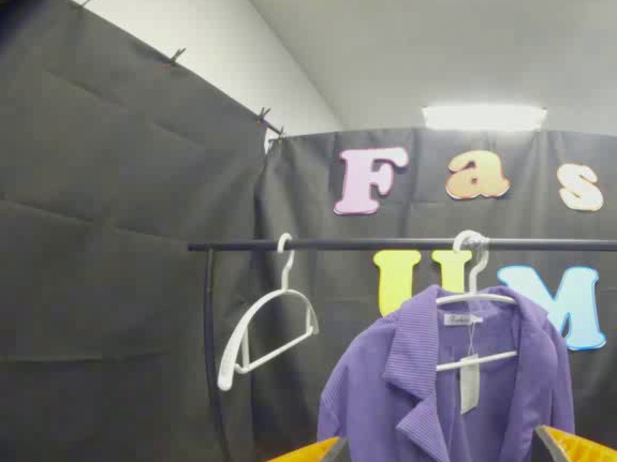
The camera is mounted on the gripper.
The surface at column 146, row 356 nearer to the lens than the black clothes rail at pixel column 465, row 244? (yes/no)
No.
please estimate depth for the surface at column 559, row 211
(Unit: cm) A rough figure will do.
~96 cm.
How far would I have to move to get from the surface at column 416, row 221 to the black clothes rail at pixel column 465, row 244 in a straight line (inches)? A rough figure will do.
~31 in.
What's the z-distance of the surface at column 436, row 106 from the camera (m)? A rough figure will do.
~2.67 m.
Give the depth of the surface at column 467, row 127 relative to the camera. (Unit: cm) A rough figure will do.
~127 cm.
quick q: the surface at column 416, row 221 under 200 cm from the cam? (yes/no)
Yes.
